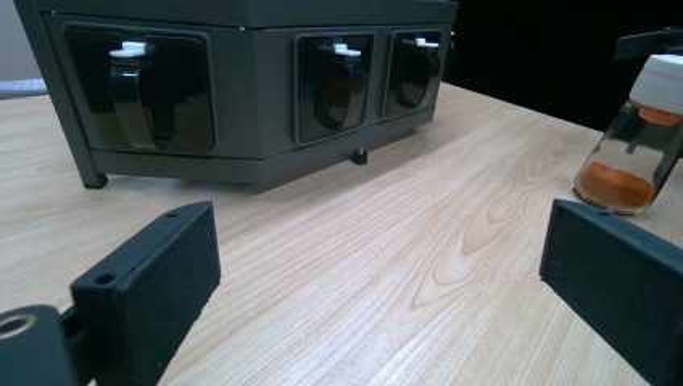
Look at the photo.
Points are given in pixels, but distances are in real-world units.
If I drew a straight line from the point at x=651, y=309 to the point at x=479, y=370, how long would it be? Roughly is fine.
13cm.
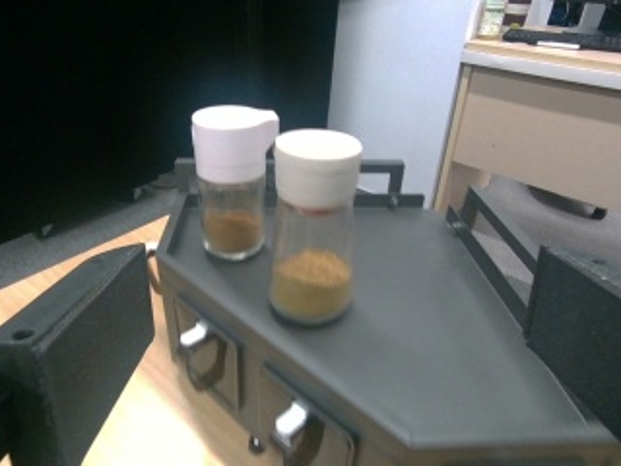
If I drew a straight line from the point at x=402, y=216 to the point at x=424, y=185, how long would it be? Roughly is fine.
134cm.
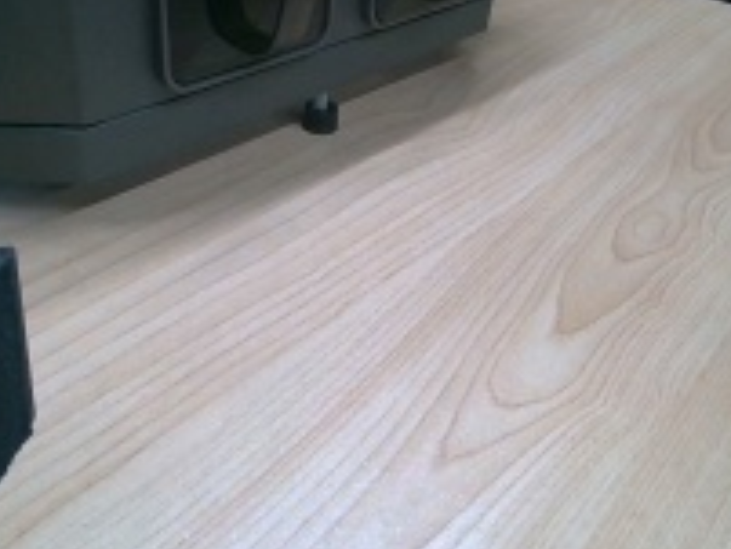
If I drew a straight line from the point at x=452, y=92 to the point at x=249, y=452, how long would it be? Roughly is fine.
26cm.
